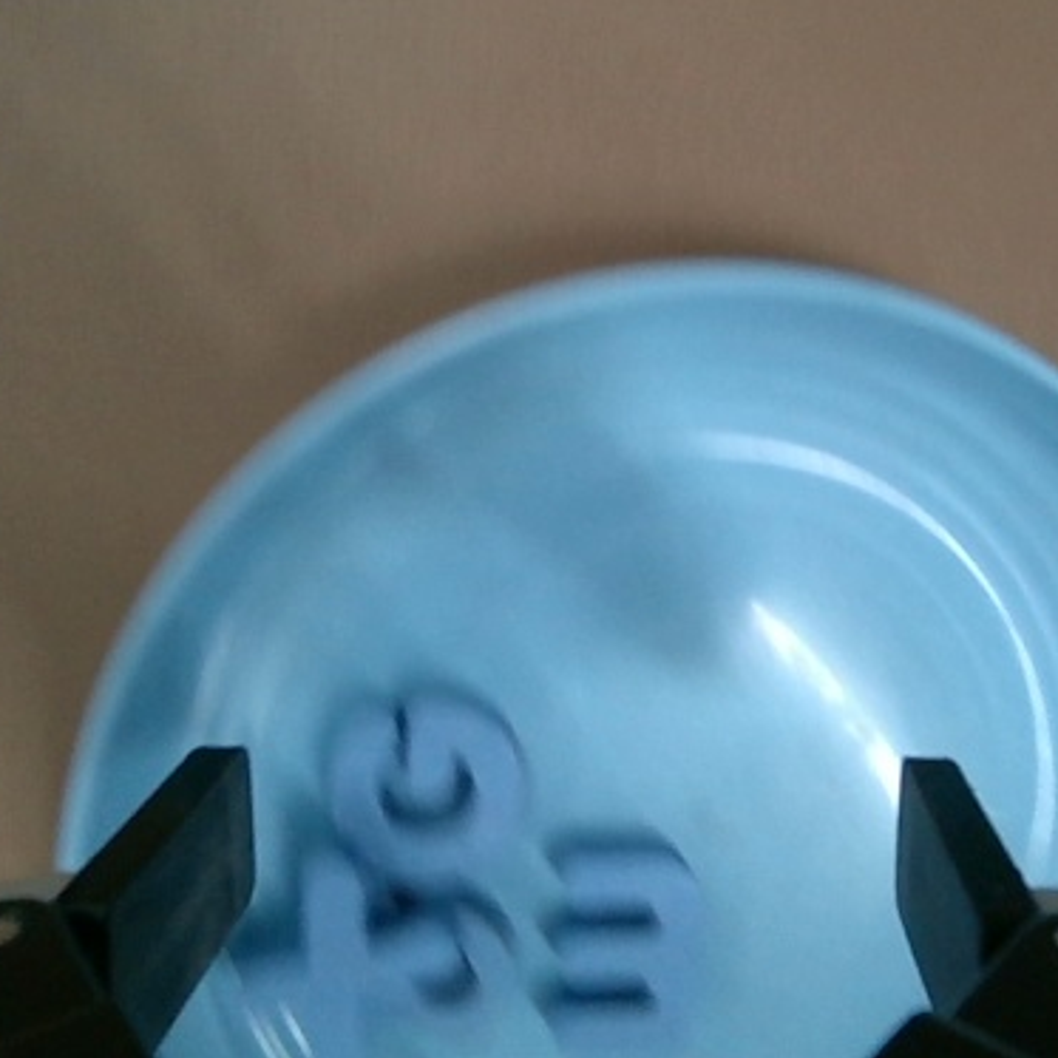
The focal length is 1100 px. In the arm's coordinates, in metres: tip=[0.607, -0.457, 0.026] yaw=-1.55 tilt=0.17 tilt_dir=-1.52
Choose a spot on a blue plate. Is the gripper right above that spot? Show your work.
Blue plate: pixel (577, 622)
Where the gripper would land: (560, 736)
Gap right in the picture ≈ 0.003 m
Gap up in the picture ≈ 0.021 m
Picture right, in the arm's axes = (cos(yaw), sin(yaw)) = (cos(-1.55), sin(-1.55)) = (0.021, -1.000)
Picture up, in the arm's axes = (-sin(yaw), cos(yaw)) = (1.000, 0.021)
Move = gap right * picture right + gap up * picture up = 0.003 * (0.021, -1.000) + 0.021 * (1.000, 0.021) = (0.021, -0.003) m
New position = tip + move = (0.607, -0.457) + (0.021, -0.003) = (0.628, -0.460) m
Distance to move = sqrt(0.021^2 + (-0.003)^2) = 0.021 m
Lined up (within 0.02 m)? 0.021 >= 0.02, so no
